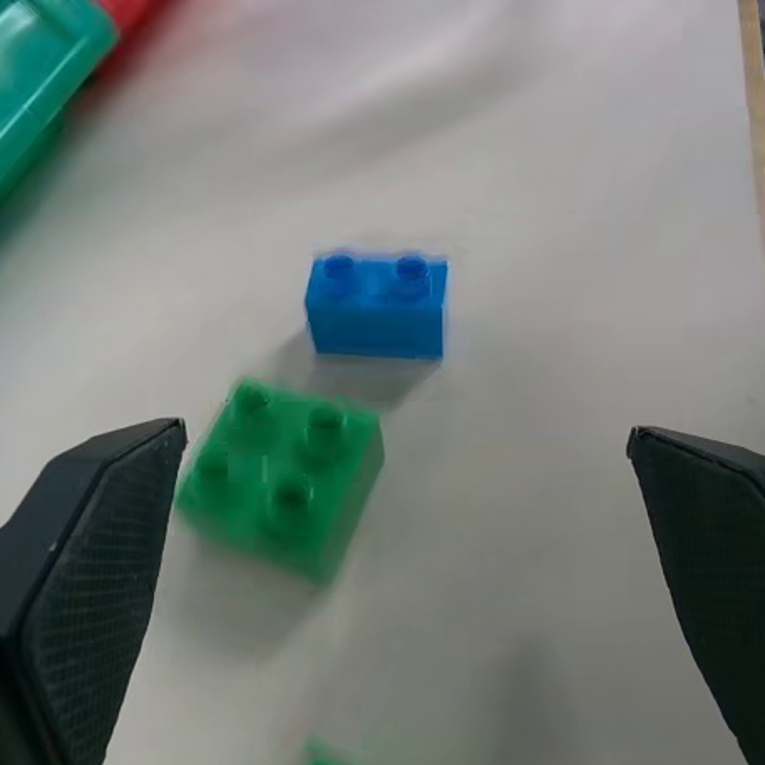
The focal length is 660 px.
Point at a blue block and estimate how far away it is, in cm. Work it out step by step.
Location: (377, 305)
Opposite edges: (305, 302), (443, 308)
Size in the image = sqrt((443 - 305)^2 + (308 - 302)^2) = 138 px
True size: about 3.2 cm
Depth = focal length * true size / size in the image = 660 * 3.2 / 138 = 15.3 cm
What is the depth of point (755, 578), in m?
0.07
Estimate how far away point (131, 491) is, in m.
0.08
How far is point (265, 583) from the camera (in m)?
0.13
